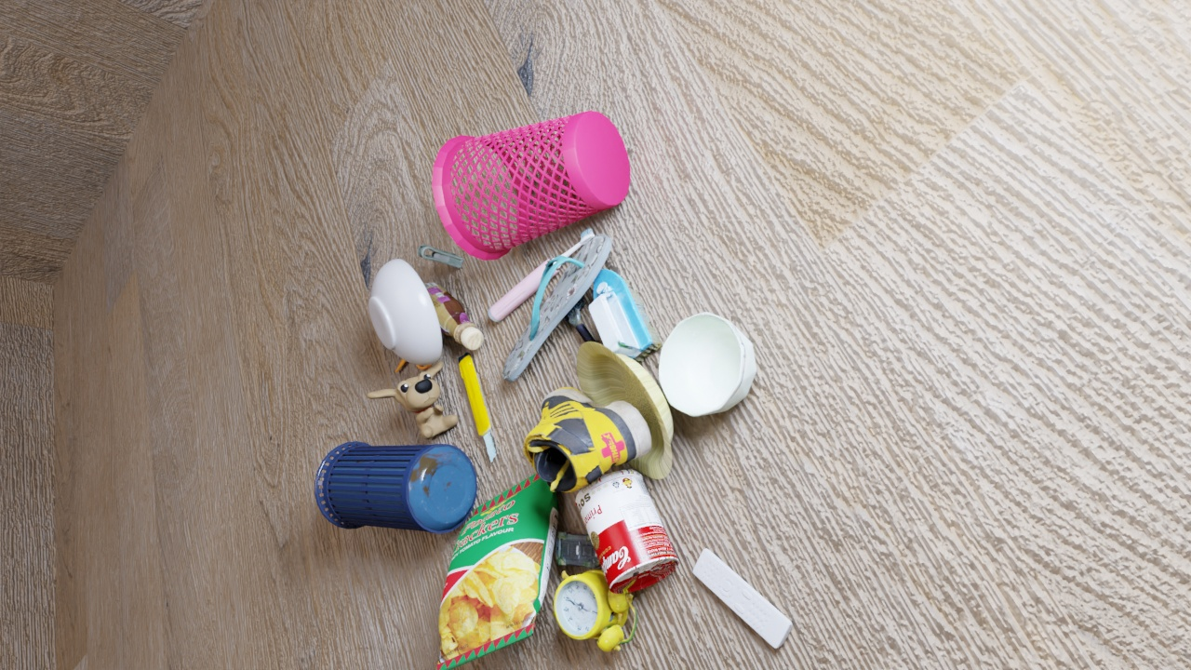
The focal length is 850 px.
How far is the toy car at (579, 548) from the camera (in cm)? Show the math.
Edges: (555, 560), (598, 560)
True size across the view: about 5.5 cm
Apparent size = 598 - 555 = 43 px
Distance = focal length * true size / apparent size = 850 * 5.5 / 43 = 108.7 cm
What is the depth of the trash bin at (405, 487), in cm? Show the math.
Edges: (315, 485), (477, 489)
True size across the view: about 24.7 cm
Apparent size = sqrt((477 - 315)^2 + (489 - 485)^2) = 162 px
Distance = focal length * true size / apparent size = 850 * 24.7 / 162 = 129.6 cm
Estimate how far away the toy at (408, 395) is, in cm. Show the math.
Edges: (367, 397), (444, 362)
True size across the view: about 13.2 cm
Apparent size = sqrt((444 - 367)^2 + (397 - 362)^2) = 85 px
Distance = focal length * true size / apparent size = 850 * 13.2 / 85 = 132.0 cm
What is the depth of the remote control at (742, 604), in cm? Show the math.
Edges: (697, 559), (786, 638)
True size across the view: about 12.8 cm
Apparent size = sqrt((786 - 697)^2 + (638 - 559)^2) = 119 px
Distance = focal length * true size / apparent size = 850 * 12.8 / 119 = 91.4 cm
